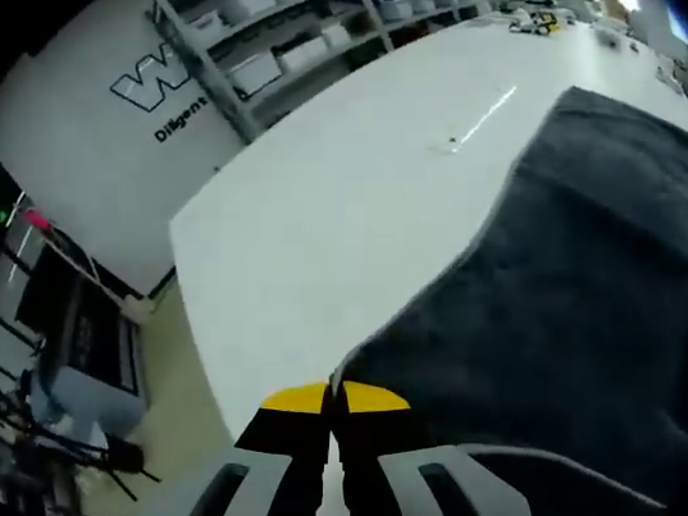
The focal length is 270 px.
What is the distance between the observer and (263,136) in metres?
0.75

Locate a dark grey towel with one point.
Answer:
(581, 288)

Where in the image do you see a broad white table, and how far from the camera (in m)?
[336,200], 0.391 m

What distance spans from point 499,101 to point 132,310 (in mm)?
2623

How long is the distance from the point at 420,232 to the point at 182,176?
7.750 feet

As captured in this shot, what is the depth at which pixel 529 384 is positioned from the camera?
0.482 feet

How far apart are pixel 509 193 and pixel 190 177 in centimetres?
243.6

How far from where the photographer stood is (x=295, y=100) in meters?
2.26

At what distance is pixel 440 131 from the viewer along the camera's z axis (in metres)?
0.40

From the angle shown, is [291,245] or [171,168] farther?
[171,168]

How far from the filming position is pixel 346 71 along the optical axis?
2.39 metres

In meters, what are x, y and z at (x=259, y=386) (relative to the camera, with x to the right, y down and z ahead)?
(-0.089, 0.137, 0.258)

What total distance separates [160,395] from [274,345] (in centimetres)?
175.8

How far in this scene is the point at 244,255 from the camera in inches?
16.07

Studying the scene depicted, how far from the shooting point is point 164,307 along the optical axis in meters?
1.87

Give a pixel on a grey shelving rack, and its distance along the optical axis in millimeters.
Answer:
[299,33], 1958 millimeters

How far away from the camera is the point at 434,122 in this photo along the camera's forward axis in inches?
16.46

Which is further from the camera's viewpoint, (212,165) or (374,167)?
(212,165)

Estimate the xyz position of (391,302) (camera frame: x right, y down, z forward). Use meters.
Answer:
(0.046, 0.043, 0.258)

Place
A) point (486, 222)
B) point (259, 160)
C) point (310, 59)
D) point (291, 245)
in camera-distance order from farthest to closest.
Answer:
1. point (310, 59)
2. point (259, 160)
3. point (291, 245)
4. point (486, 222)
